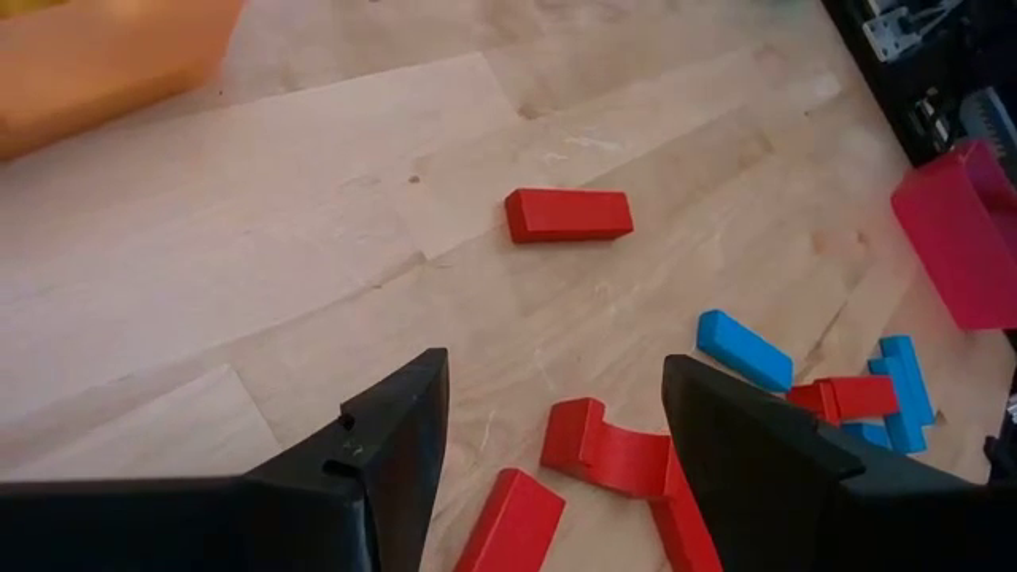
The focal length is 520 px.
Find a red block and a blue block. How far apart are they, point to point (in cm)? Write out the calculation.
Red block: pixel (552, 215), depth ≈ 27.0 cm
Blue block: pixel (728, 342), depth ≈ 31.8 cm
Gap in the image plane ≈ 13.4 cm
Depth gap = 31.8 - 27.0 = 4.8 cm
Distance = √(gap in the image plane² + depth gap²) = √(13.4² + 4.8²) = 14.2 cm
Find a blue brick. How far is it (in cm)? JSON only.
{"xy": [901, 421], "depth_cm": 40.7}
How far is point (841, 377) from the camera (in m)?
0.369
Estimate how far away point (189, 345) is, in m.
0.184
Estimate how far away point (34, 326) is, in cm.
16.3
